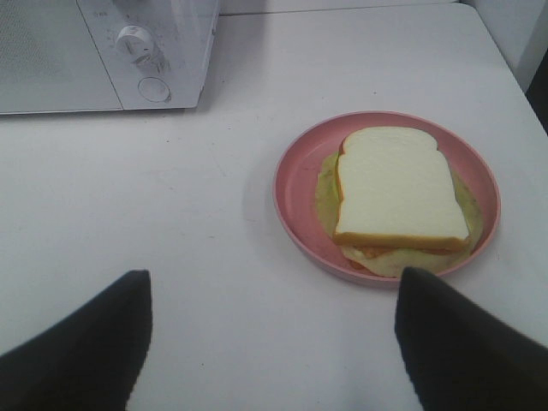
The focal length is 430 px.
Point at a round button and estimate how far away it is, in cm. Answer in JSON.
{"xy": [152, 89], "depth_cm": 50.5}
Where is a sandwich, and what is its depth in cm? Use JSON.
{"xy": [396, 210], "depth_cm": 36.7}
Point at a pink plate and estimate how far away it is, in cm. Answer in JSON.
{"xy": [300, 166], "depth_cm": 46.1}
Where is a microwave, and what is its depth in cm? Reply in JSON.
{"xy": [74, 55], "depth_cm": 47.5}
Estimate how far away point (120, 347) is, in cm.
9.8
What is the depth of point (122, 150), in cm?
51.0
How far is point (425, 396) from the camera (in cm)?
10.4
